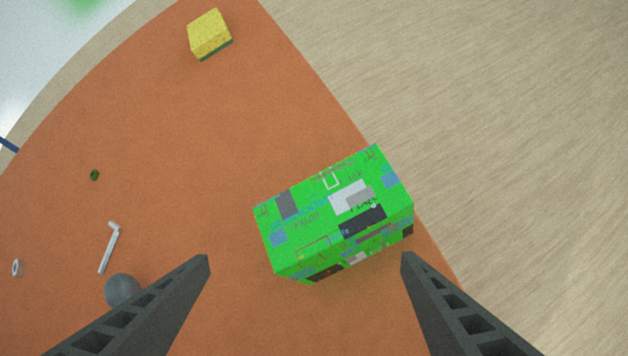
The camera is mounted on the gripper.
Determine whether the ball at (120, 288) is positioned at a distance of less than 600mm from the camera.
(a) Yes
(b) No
(a)
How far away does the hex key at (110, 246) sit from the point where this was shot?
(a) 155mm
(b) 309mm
(b)
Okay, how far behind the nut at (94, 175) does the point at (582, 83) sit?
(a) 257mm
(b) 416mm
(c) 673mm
(c)
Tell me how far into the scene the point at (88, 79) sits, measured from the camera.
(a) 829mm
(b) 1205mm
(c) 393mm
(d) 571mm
(d)
